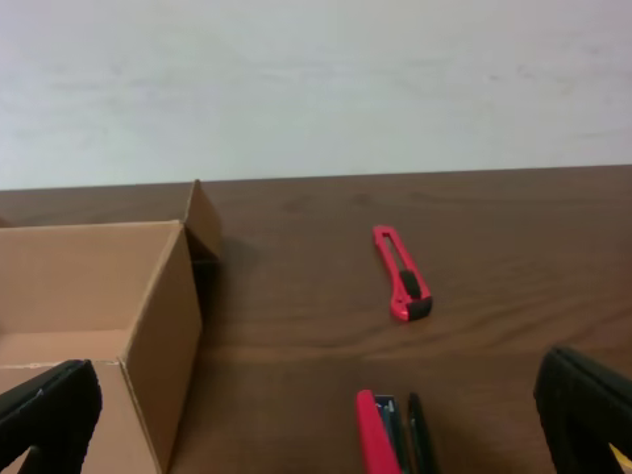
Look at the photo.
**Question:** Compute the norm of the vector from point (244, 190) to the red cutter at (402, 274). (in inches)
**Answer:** 11.0

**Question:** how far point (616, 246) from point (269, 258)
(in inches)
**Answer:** 14.3

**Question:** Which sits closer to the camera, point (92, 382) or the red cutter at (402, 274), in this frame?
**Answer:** point (92, 382)

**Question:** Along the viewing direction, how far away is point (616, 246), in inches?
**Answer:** 17.8

